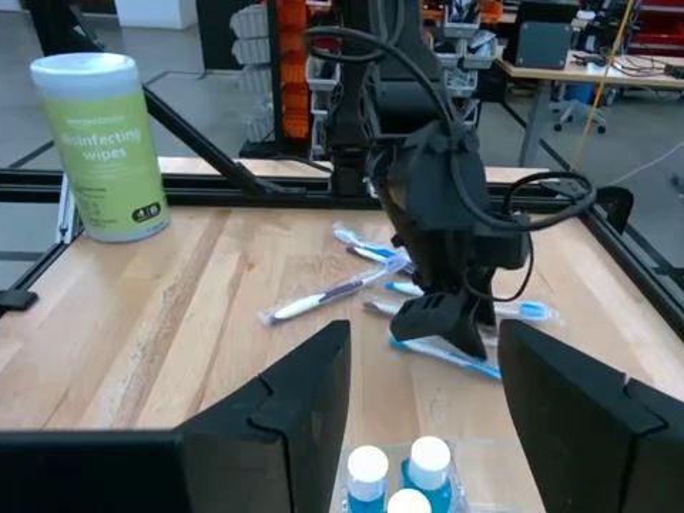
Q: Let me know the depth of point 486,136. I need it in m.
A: 3.296 m.
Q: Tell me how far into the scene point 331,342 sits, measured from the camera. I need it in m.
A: 0.090 m.
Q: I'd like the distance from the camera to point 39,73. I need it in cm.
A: 50.7 cm.
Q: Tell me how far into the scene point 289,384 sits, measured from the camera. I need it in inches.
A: 2.8 in.
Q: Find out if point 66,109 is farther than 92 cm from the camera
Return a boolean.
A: False
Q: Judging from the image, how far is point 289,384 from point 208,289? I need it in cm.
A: 48.4 cm.
